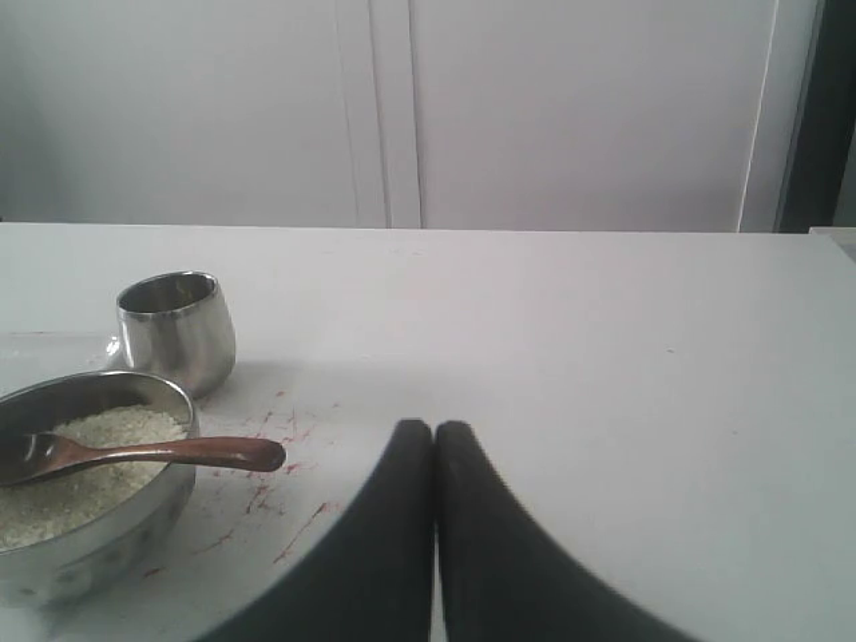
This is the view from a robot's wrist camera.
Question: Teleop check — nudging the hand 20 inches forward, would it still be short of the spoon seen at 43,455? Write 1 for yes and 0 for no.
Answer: 0

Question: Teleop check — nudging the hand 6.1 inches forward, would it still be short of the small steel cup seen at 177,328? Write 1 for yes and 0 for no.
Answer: 1

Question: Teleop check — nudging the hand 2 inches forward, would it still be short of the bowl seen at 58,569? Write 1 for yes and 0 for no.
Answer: 1

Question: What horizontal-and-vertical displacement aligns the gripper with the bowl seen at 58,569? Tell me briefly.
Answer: 6.3 inches left and 5.7 inches down in the gripper's frame.

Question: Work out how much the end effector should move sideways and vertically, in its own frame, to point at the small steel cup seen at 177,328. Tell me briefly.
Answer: The gripper should go 6.6 inches left and 4.3 inches down.

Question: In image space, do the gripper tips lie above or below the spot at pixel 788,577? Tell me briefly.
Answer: In the 2D image, the gripper tips are above the spot at pixel 788,577.

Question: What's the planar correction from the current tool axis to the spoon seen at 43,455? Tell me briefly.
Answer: Shift 8.1 inches left and 5.4 inches down.

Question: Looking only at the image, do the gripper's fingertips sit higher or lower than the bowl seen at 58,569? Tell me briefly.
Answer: In the image, the gripper's fingertips appear higher than the bowl seen at 58,569.

